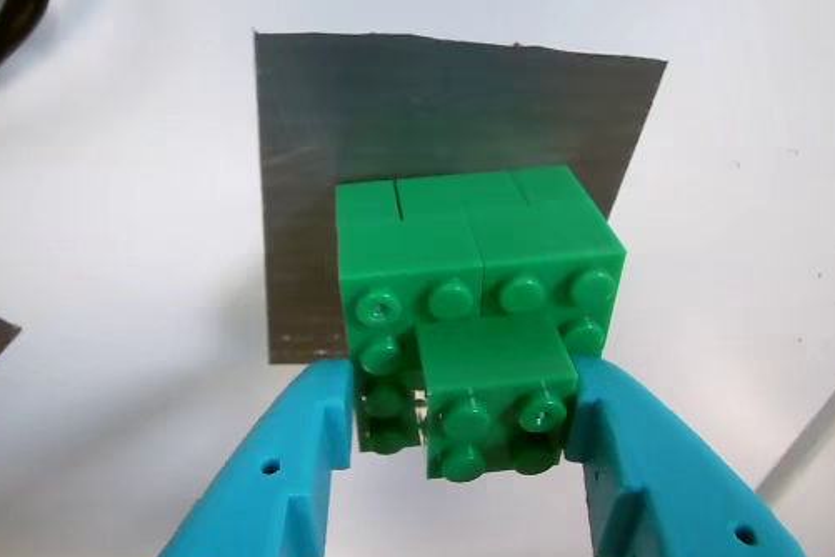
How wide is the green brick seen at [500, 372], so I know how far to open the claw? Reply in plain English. Width-wise, the green brick seen at [500, 372] comes in at 1.5 cm.
